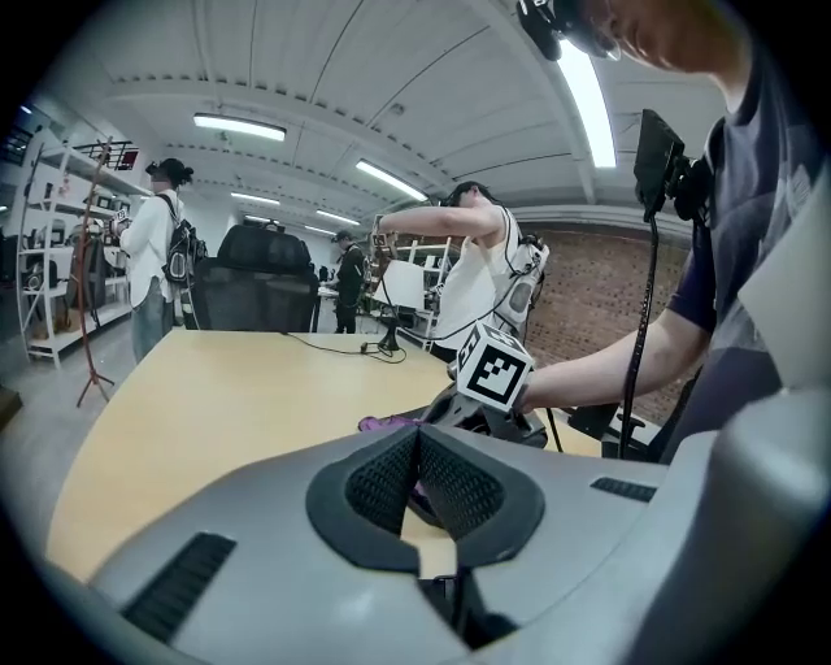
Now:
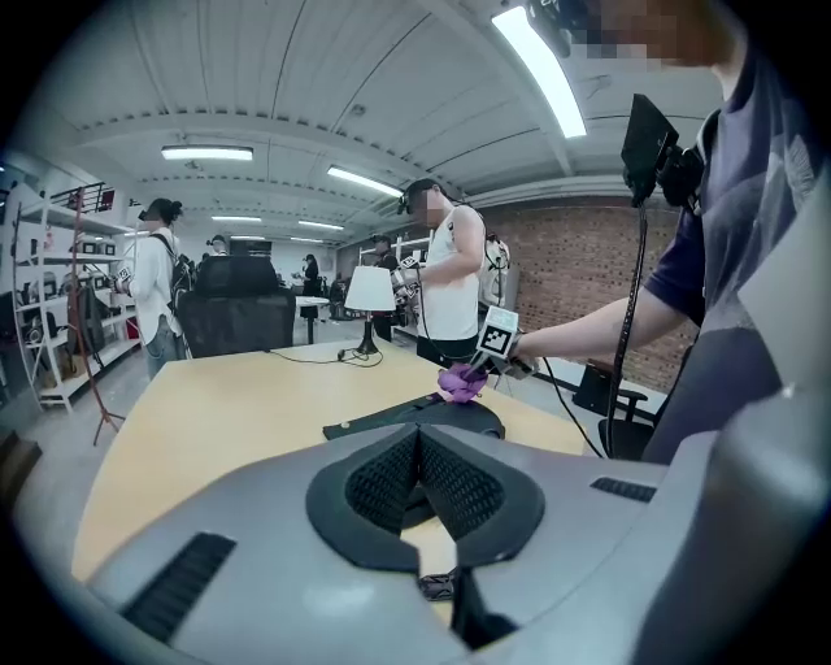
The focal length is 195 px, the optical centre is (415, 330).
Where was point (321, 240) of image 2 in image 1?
[334, 233]
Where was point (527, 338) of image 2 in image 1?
moved
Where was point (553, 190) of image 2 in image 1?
[574, 215]
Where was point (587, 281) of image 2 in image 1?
[595, 307]
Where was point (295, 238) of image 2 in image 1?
[309, 227]
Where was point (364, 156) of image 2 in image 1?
[394, 155]
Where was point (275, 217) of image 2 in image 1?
[294, 203]
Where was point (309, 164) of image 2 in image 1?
[338, 154]
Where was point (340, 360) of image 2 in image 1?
[364, 352]
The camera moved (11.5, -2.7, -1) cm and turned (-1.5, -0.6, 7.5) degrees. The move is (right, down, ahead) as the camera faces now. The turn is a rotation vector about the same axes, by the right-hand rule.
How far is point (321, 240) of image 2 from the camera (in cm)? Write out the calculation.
In image 1: (334, 233)
Lens distortion: too large to triangulate
Depth by eye ≈ 483.5 cm
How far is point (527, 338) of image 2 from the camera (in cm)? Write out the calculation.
In image 1: it moved, so can't triangulate
Depth by eye ≈ 37.1 cm
